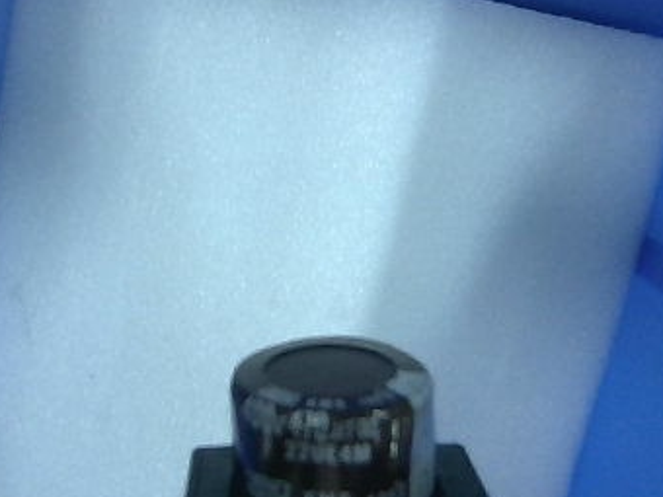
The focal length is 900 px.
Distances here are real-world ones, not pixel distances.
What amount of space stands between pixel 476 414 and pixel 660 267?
0.07 m

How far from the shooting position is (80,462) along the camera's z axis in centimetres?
26.9

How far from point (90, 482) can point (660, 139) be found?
19.6 centimetres

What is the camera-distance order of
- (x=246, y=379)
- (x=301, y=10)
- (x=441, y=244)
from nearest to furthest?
1. (x=246, y=379)
2. (x=301, y=10)
3. (x=441, y=244)

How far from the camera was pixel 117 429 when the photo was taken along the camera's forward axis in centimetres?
26.7

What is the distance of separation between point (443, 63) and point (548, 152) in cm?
4.2

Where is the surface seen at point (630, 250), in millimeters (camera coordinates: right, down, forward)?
(90, 0, 279)

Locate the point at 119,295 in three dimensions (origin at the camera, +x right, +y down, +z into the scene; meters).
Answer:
(-0.060, 0.013, 0.256)

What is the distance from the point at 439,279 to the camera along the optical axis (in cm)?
27.1

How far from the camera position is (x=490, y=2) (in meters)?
0.25

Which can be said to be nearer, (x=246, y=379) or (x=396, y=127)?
(x=246, y=379)

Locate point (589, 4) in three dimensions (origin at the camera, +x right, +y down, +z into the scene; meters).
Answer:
(0.071, -0.067, 0.248)

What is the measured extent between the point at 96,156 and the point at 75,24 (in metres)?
0.04

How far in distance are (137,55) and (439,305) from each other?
0.11 m

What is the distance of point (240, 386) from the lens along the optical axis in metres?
0.13

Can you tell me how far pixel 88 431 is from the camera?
10.49 inches

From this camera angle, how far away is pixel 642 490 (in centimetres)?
26.9

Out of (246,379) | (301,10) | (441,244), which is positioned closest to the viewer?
(246,379)

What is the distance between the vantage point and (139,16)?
23.6 centimetres

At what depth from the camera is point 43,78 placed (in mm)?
237

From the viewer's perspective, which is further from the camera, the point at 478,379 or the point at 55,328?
the point at 478,379

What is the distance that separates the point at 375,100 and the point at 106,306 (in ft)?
0.32

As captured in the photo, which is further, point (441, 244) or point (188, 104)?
point (441, 244)
